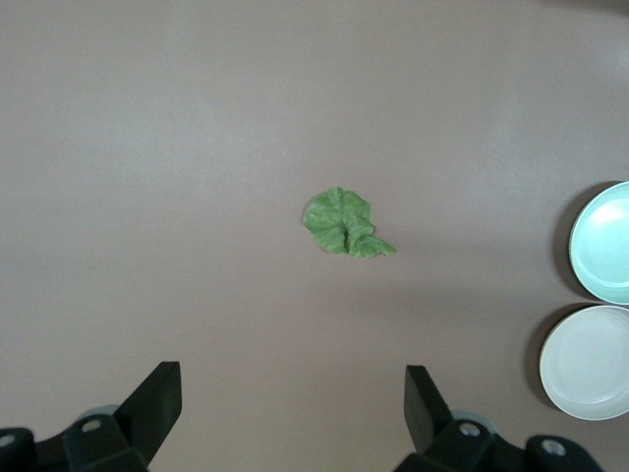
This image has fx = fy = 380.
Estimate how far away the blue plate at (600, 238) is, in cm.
60.9
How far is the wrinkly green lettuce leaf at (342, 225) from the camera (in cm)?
60.6
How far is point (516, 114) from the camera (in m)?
0.59
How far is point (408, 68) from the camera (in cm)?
58.0
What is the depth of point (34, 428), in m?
0.64
